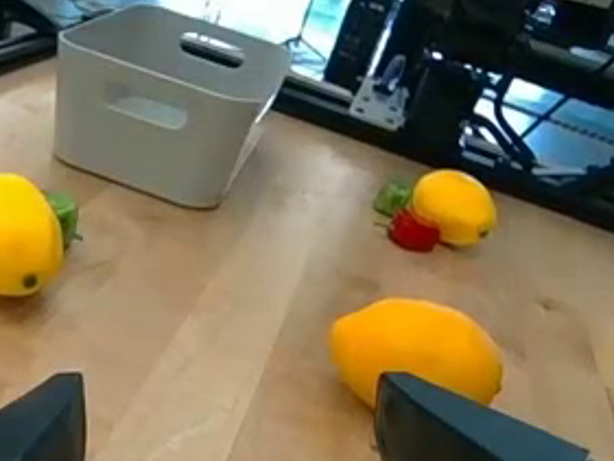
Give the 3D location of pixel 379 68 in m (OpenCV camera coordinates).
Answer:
(0.068, -0.163, 0.765)

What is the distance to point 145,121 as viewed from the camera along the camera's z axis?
44.9cm

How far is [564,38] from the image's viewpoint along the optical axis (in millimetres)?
553

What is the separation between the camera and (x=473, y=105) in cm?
72.1

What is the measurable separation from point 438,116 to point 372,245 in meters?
0.25

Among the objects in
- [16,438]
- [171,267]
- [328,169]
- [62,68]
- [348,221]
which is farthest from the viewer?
[328,169]

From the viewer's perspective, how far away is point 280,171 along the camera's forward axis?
59.3 centimetres

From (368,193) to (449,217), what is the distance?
0.268 ft

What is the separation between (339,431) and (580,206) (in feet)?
1.60

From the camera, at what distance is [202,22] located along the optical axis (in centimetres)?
62.4

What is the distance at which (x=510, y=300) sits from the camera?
51.5 cm

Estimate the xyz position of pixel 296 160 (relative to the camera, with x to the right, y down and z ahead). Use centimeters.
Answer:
(-1.2, -5.9, 62.6)

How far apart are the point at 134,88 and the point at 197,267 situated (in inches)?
4.81

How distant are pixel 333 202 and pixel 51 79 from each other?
272 mm

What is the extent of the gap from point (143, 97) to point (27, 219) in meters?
0.15

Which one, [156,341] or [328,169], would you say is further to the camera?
[328,169]

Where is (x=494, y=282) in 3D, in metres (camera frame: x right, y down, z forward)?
(0.129, 0.038, 0.534)

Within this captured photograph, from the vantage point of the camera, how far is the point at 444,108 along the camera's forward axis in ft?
2.37

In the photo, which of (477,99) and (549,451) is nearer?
(549,451)

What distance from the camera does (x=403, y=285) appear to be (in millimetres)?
480

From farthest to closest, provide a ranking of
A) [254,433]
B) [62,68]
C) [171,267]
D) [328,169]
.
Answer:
[328,169], [62,68], [171,267], [254,433]

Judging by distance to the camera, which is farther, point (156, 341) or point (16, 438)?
point (156, 341)

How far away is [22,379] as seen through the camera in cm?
27.8
